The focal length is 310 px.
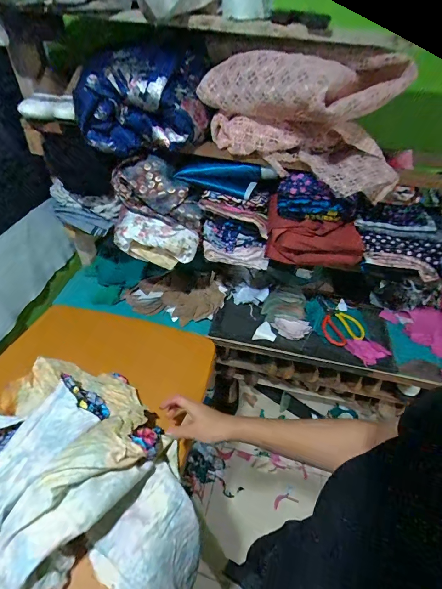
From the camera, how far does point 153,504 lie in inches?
19.82

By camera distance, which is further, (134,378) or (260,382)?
(260,382)

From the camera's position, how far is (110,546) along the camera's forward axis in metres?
0.47

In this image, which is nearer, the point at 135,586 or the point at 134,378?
the point at 135,586

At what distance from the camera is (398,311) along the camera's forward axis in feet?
3.43

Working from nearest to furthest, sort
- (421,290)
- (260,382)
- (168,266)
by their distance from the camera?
1. (168,266)
2. (421,290)
3. (260,382)

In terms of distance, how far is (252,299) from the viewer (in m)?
1.02

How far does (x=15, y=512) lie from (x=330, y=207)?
2.520 ft

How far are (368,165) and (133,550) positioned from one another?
80.3 centimetres

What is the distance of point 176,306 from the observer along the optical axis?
100.2 cm

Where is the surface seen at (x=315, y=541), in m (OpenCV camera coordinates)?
(0.179, 0.466, 0.588)

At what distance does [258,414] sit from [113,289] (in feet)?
2.86

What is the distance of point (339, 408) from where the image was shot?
145.1 centimetres

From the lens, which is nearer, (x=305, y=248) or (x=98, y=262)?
(x=305, y=248)

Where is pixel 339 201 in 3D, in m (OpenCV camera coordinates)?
(0.261, -0.205, 0.689)

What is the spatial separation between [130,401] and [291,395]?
3.194 feet

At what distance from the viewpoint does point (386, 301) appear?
3.483 feet

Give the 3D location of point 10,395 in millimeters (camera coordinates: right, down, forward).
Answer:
(-400, 193, 593)

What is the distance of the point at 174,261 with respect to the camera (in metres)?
0.83

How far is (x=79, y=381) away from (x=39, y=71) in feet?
2.33

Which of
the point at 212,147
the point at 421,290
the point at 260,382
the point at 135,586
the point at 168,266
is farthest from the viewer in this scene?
the point at 260,382

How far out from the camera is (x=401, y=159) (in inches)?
33.15

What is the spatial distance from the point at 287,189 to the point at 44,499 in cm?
70.9
